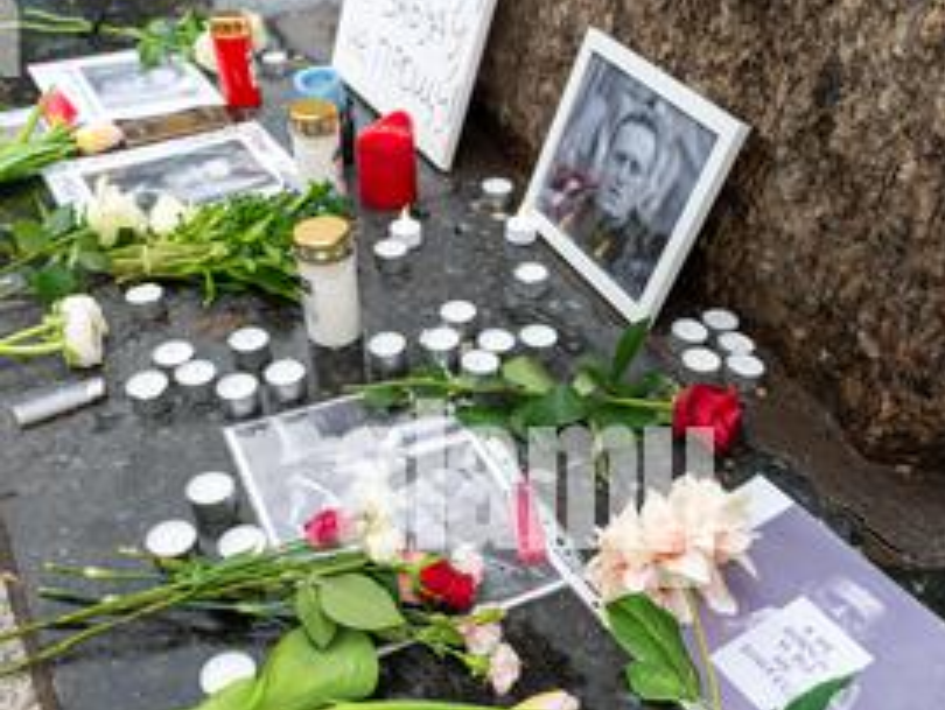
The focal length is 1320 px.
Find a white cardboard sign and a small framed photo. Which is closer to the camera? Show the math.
White cardboard sign: pixel (421, 1), depth ≈ 130.1 cm
Small framed photo: pixel (628, 173), depth ≈ 107.8 cm
Depths: 107.8 < 130.1
Closer to the camera: small framed photo
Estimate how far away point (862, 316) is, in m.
0.936
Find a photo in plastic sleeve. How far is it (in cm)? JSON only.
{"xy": [390, 484], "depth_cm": 92.5}
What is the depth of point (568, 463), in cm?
94.9
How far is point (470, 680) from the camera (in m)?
0.809
